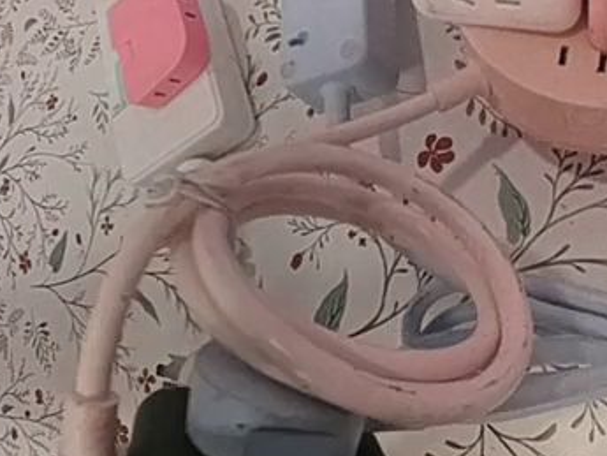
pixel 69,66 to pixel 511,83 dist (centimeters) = 35.9
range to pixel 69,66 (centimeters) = 41.7
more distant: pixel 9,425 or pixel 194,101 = pixel 9,425
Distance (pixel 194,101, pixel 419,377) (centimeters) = 22.3
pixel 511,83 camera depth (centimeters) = 15.6
